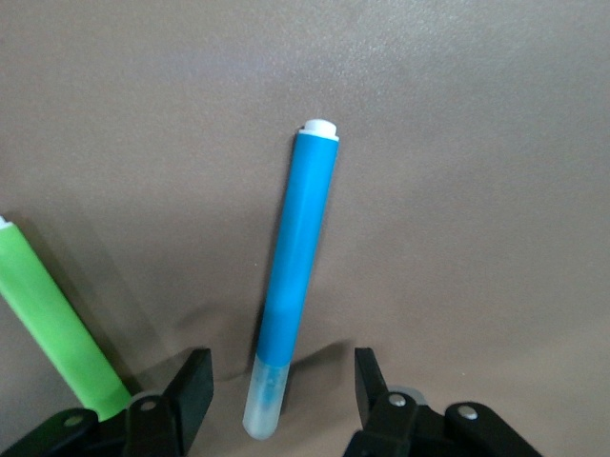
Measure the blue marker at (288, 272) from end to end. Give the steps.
Real span ≈ 13.2 cm
Opposite edges: (254, 437), (321, 120)
Span in the image = √((321 − 254)² + (437 − 120)²) = 324 px
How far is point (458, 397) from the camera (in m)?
0.182
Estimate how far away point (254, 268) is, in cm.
15.3
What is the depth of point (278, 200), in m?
0.148
